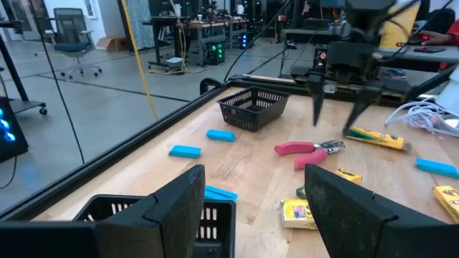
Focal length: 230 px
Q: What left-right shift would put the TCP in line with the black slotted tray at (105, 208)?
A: left: 0.146 m
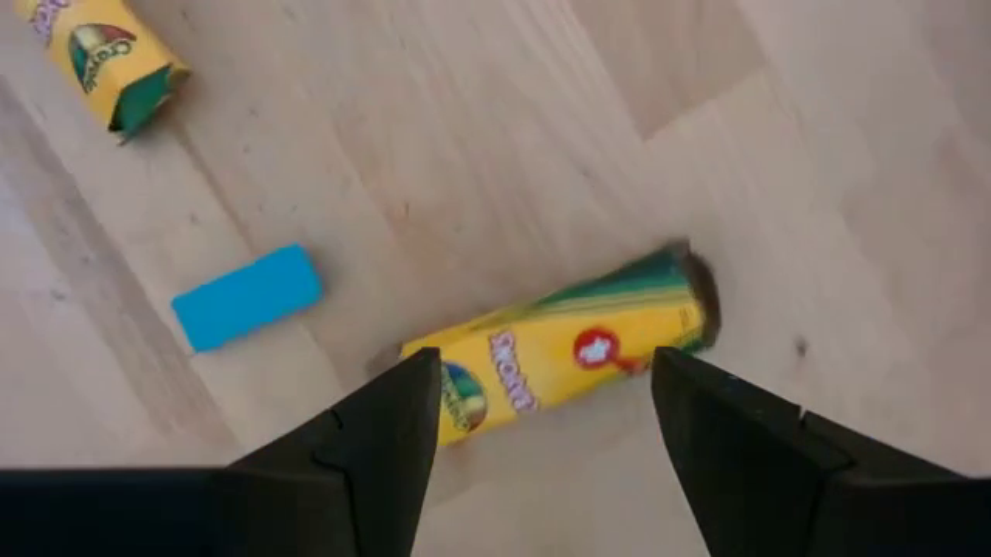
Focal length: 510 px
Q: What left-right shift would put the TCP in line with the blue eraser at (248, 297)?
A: left: 0.098 m
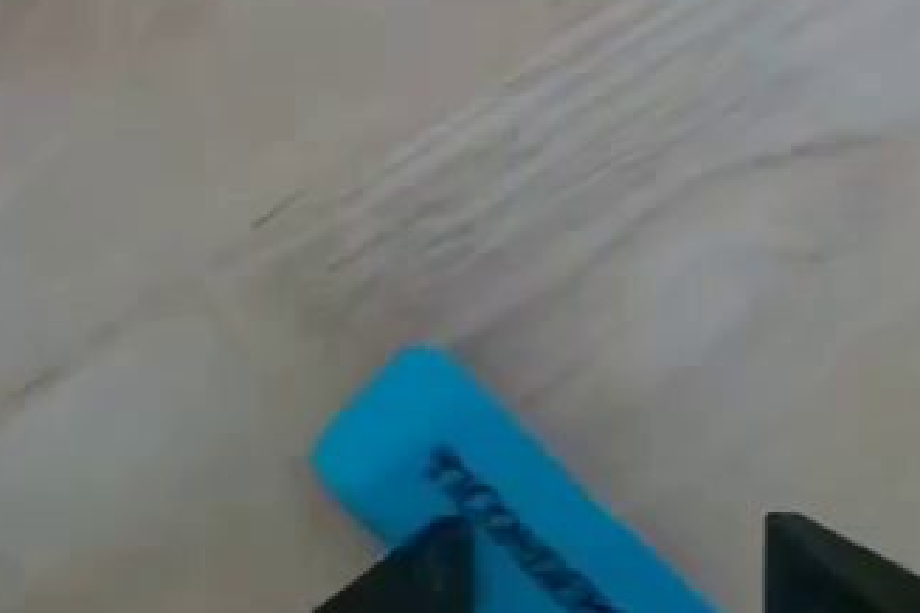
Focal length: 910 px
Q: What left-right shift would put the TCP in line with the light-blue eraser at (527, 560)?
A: left: 0.010 m
